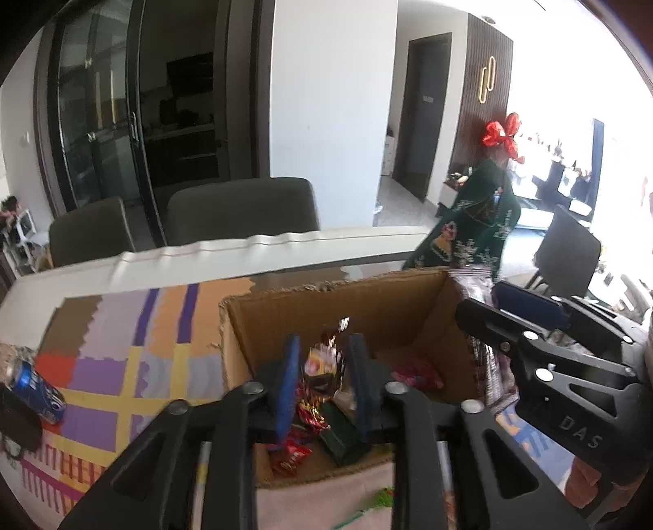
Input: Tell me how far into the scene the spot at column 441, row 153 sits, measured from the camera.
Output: 214.7 cm.
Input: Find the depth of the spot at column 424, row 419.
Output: 6.2 cm.
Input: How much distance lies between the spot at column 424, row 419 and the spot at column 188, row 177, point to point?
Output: 343.6 cm.
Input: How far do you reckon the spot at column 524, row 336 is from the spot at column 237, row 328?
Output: 21.4 cm.
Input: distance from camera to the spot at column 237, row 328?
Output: 21.6 cm.
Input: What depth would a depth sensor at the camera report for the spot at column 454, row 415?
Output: 6.6 cm.
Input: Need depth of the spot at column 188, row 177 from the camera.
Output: 269.9 cm.
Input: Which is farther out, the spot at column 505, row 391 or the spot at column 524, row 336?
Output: The spot at column 505, row 391.
